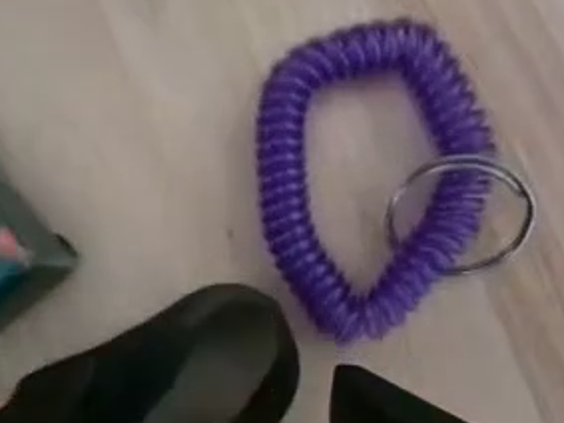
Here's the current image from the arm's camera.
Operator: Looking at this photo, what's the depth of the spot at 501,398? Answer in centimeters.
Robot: Roughly 11.5cm.
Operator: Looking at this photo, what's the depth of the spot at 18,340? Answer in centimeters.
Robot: Roughly 11.3cm.
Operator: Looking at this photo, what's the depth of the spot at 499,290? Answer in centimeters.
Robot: Roughly 11.7cm.
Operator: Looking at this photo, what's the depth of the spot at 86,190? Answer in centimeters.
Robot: Roughly 11.6cm.
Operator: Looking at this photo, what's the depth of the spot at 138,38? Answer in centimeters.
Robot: Roughly 11.9cm.
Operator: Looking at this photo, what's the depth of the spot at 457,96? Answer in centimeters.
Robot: Roughly 11.6cm.
